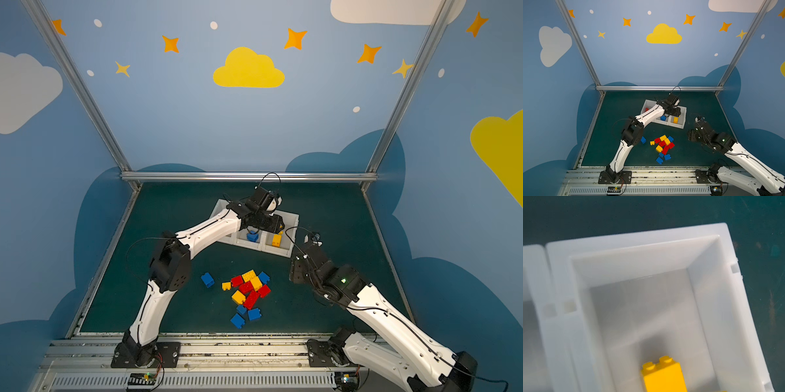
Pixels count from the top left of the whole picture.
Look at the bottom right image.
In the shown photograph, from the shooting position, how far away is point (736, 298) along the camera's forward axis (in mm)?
141

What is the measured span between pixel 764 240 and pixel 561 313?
0.23m

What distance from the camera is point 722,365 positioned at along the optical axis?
184 millimetres

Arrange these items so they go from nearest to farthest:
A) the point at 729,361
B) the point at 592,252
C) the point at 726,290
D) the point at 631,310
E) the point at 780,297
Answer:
the point at 592,252, the point at 726,290, the point at 729,361, the point at 631,310, the point at 780,297

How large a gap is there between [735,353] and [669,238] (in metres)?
0.11

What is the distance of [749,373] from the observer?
0.480 ft

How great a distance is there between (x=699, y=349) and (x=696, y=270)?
0.08 meters

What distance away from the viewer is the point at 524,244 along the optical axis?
0.20 metres

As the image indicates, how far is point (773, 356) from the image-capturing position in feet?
0.70

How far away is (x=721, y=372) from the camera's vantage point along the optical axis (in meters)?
0.19

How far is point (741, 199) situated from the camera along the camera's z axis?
23.1 cm

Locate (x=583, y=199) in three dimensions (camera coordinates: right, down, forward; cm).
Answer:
(-6.4, -8.6, 20.7)

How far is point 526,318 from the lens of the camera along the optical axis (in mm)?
187

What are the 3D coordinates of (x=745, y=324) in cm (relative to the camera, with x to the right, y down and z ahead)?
(7.1, 2.2, 13.8)

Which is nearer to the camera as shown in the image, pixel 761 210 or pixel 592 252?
pixel 592 252

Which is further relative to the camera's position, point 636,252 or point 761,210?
point 761,210

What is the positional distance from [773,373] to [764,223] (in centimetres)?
18.2
